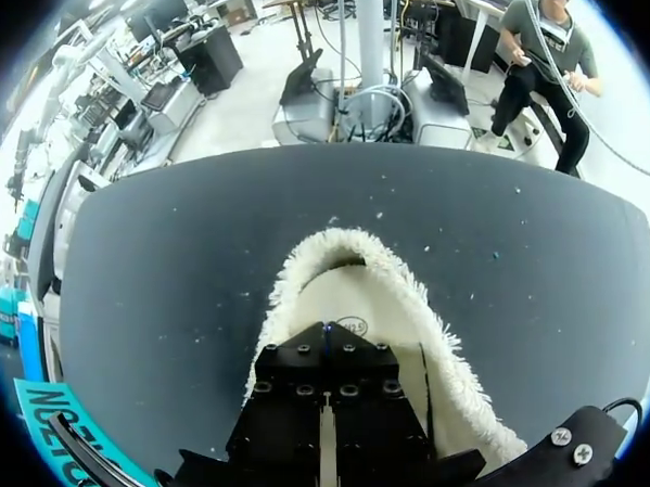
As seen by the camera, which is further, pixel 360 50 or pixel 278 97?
pixel 278 97

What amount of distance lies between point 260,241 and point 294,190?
0.044 meters

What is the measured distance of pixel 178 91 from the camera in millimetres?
1156

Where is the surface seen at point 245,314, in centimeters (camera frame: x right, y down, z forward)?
(-5.2, 4.6, 13.9)

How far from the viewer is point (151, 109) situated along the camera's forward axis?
104.3cm

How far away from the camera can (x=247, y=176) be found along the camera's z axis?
0.175m

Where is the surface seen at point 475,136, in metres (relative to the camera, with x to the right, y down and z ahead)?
(0.867, -0.621, 1.006)

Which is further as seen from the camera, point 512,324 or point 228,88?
point 228,88

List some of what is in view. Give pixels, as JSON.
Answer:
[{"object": "shoe", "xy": [347, 263]}, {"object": "pale insole", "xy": [352, 316]}]

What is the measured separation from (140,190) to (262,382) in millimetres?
268

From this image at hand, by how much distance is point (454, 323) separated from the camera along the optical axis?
117 millimetres

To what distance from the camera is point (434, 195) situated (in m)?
0.145

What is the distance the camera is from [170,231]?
0.173 metres

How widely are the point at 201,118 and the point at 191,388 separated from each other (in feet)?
6.136

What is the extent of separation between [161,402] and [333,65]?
1.935 metres

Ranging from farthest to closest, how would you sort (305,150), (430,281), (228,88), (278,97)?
(228,88)
(278,97)
(305,150)
(430,281)

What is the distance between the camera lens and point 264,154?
0.590 ft

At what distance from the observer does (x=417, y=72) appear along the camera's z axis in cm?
79.9
